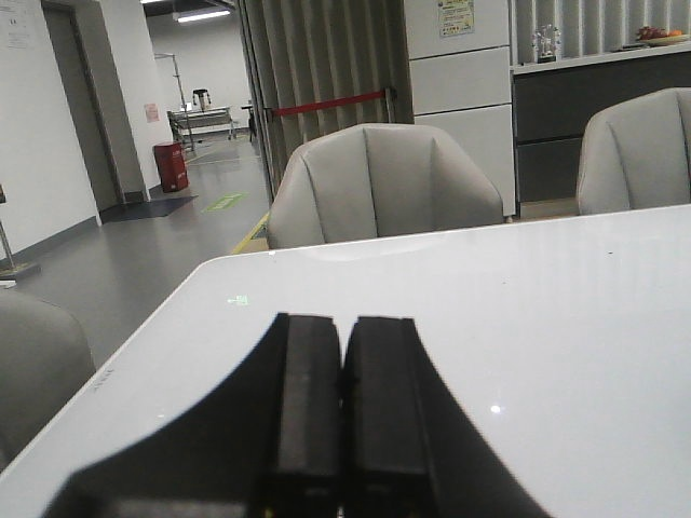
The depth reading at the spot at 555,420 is 41 cm.
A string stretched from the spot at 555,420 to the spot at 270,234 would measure 77 cm.
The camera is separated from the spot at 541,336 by 53 cm.
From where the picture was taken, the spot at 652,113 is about 106 cm away.
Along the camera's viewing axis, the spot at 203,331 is 66 cm out.
